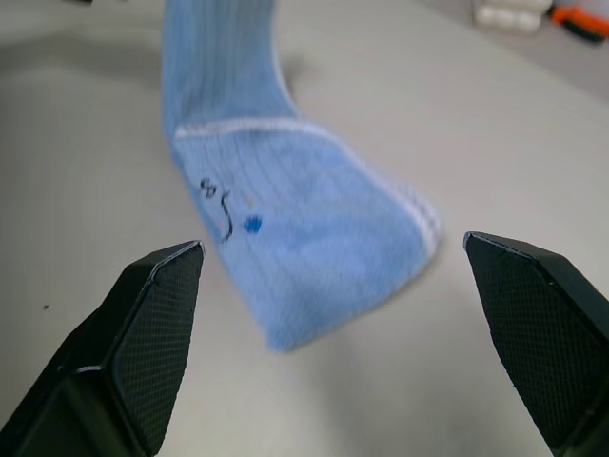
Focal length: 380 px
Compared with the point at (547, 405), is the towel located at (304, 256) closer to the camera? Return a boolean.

false

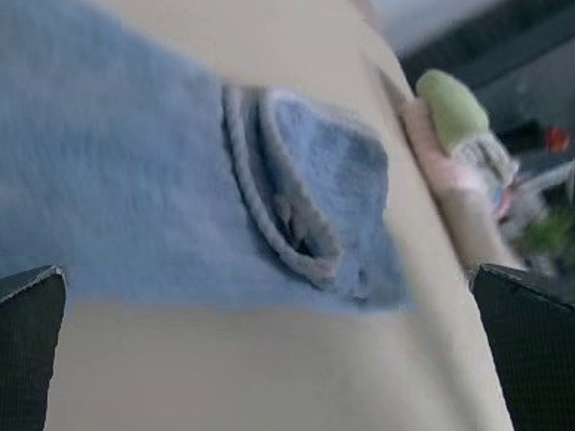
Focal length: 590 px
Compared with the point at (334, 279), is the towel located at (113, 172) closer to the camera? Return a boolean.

true

